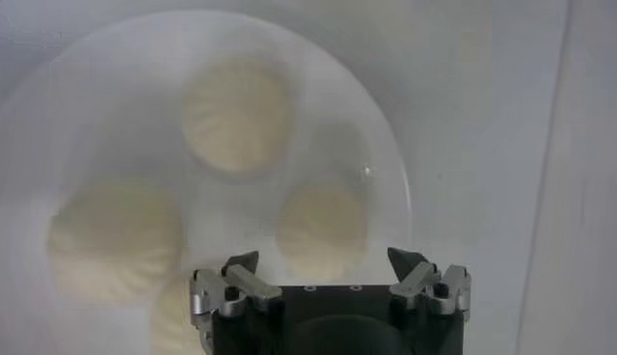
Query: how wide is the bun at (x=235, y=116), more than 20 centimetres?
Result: No
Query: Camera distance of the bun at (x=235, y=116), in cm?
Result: 24.9 centimetres
